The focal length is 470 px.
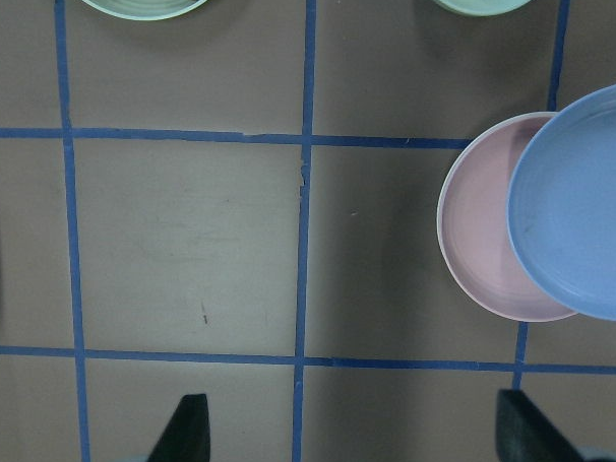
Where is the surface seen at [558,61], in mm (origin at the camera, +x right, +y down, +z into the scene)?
(246, -167, 458)

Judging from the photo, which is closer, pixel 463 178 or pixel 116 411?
pixel 463 178

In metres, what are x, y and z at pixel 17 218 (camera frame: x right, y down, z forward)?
(-0.307, -0.013, 0.501)

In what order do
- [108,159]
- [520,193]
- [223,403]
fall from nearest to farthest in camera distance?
1. [520,193]
2. [108,159]
3. [223,403]

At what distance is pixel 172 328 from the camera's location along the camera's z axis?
0.521 metres

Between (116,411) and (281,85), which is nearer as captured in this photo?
(281,85)

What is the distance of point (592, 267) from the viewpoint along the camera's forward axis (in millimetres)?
470

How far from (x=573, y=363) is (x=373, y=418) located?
23.2 cm

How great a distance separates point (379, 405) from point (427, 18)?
0.413m

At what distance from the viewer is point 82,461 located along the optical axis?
0.555 meters

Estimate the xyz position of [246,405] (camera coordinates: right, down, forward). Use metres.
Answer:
(-0.070, 0.199, 0.536)

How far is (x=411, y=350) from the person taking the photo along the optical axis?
0.519m

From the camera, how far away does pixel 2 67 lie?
47.2 centimetres

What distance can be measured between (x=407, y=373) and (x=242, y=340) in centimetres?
18.7

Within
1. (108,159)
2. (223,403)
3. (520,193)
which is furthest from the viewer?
(223,403)

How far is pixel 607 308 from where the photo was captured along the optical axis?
0.446 m

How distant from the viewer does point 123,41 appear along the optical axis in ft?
1.523

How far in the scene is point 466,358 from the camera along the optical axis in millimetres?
519

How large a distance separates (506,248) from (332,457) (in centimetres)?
30.9

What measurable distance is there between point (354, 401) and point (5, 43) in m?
0.522

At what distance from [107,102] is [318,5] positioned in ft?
0.758

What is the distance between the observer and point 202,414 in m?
0.139

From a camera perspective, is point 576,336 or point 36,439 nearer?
point 576,336
